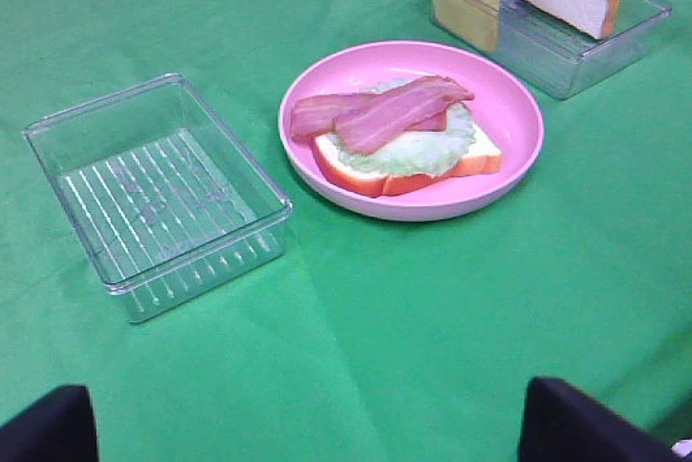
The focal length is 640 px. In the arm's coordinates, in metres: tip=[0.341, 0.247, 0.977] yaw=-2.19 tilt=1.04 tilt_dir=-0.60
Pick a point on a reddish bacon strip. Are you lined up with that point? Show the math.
Reddish bacon strip: at (389, 115)
Where the gripper would land, going straight down: below the picture
Gap right in the picture ≈ 0.067 m
Gap up in the picture ≈ 0.359 m
Picture right, in the arm's axes = (cos(yaw), sin(yaw)) = (cos(-2.19), sin(-2.19)) = (-0.580, -0.814)
Picture up, in the arm's axes = (-sin(yaw), cos(yaw)) = (0.814, -0.580)
Move = gap right × picture right + gap up × picture up = 0.067 × (-0.580, -0.814) + 0.359 × (0.814, -0.580) = (0.253, -0.263) m
Goal = tip + move = (0.341, 0.247) + (0.253, -0.263) = (0.594, -0.016) m
Distance to move = √(0.253² + (-0.263)²) = 0.365 m
Lined up (within 0.02 m)? 0.365 ≥ 0.02, so no
